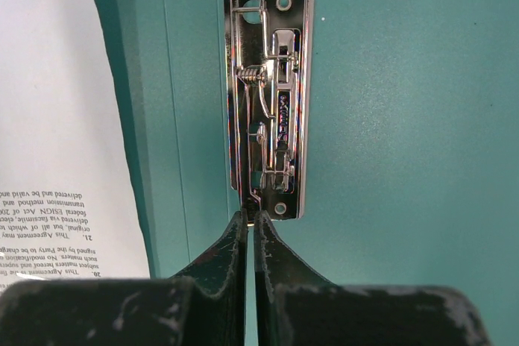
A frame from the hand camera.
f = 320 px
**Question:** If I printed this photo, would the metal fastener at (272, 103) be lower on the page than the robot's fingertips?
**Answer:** No.

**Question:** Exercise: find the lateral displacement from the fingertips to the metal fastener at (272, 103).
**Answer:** To be in line with the metal fastener at (272, 103), the fingertips should slide 0.3 inches to the right.

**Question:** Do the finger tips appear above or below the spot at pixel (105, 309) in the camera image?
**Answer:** The finger tips appear above the spot at pixel (105, 309) in the camera image.

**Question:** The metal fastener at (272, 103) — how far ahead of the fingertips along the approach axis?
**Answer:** The gripper's remaining advance to be level with the metal fastener at (272, 103) is 1.0 inches.

